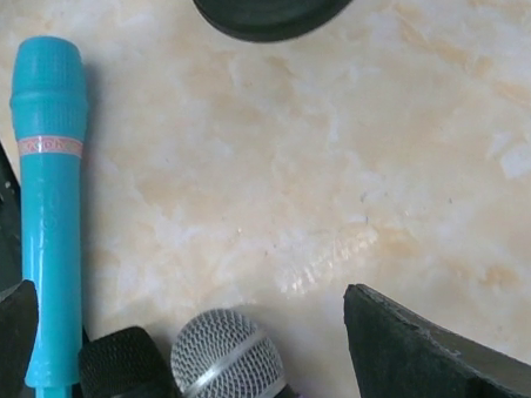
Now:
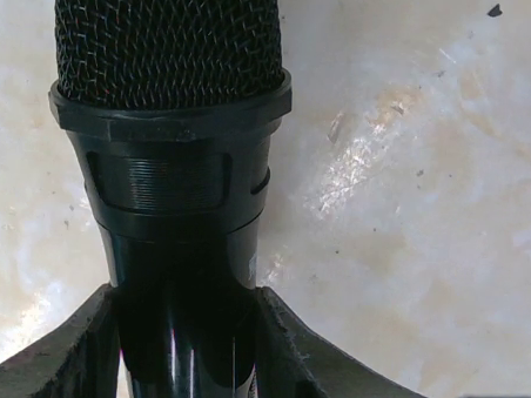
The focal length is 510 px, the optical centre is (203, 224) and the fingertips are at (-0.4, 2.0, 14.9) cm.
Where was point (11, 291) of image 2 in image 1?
[204, 278]
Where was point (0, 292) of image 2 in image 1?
[198, 275]
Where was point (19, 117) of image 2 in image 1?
[277, 185]
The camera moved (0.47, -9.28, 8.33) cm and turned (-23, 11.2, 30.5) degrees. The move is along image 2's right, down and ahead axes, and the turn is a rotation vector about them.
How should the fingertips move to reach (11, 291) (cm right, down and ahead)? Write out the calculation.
Match in image 1: (204, 278)
Lens distortion: small
Corrected for the turn = (204, 278) rotated by (23, -11.2, -30.5) degrees = (78, 96)
Shift in y = 96 - 291 = -195 px
Pixels from centre = 96 - 224 = -128 px
Depth = (focal length * move down - pixels from centre * move ahead) / shift = (510 * (-9.28) - (-128) * 8.33) / (-195) = (-4732.8 - (-1066.24)) / (-195) = -3666.56 / (-195) = 18.8 cm
Right of the camera = (x - centre x) * depth / focal length = (11 - 203) * 18.8 / 510 = -7.1 cm
Down from the camera = (y - centre y) * depth / focal length = (291 - 224) * 18.8 / 510 = 2.5 cm
Offset = (right, down, depth) - fingertips = (-7.1, 2.5, 18.8) - (-0.4, 2.0, 14.9) = (-6.7, 0.5, 3.9) cm
Would the fingertips close on that exact spot? no
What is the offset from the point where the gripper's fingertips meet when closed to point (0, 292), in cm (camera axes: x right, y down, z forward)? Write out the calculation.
Match in image 1: (198, 275)
Lens distortion: small
Corrected for the turn = (198, 275) rotated by (23, -11.2, -30.5) degrees = (70, 97)
Shift in y = 97 - 292 = -195 px
Pixels from centre = 97 - 224 = -127 px
Depth = (focal length * move down - pixels from centre * move ahead) / shift = (510 * (-9.28) - (-127) * 8.33) / (-195) = (-4732.8 - (-1057.91)) / (-195) = -3674.89 / (-195) = 18.8 cm
Right of the camera = (x - centre x) * depth / focal length = (0 - 203) * 18.8 / 510 = -7.5 cm
Down from the camera = (y - centre y) * depth / focal length = (292 - 224) * 18.8 / 510 = 2.5 cm
Offset = (right, down, depth) - fingertips = (-7.5, 2.5, 18.8) - (-0.4, 2.0, 14.9) = (-7.1, 0.5, 3.9) cm
Would the fingertips close on that exact spot? no
